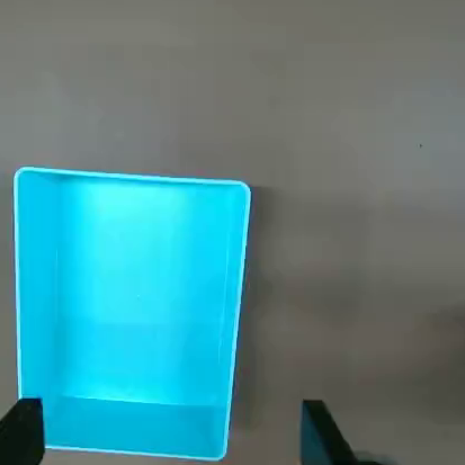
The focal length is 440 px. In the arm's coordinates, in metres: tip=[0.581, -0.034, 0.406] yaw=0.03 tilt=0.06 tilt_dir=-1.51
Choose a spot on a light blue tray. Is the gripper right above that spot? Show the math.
Light blue tray: at (130, 261)
Where the gripper would land: (196, 246)
Offset right in the picture ≈ -0.085 m
Offset up in the picture ≈ -0.019 m
Picture right, in the arm's axes = (cos(yaw), sin(yaw)) = (cos(0.03), sin(0.03)) = (1.000, 0.030)
Picture up, in the arm's axes = (-sin(yaw), cos(yaw)) = (-0.030, 1.000)
Move = offset right × picture right + offset up × picture up = -0.085 × (1.000, 0.030) + (-0.019) × (-0.030, 1.000) = (-0.084, -0.022) m
Target = tip + move = (0.581, -0.034) + (-0.084, -0.022) = (0.497, -0.056) m
Length of the move = √((-0.084)² + (-0.022)²) = 0.087 m
Lined up (within 0.02 m)? 0.087 ≥ 0.02, so no
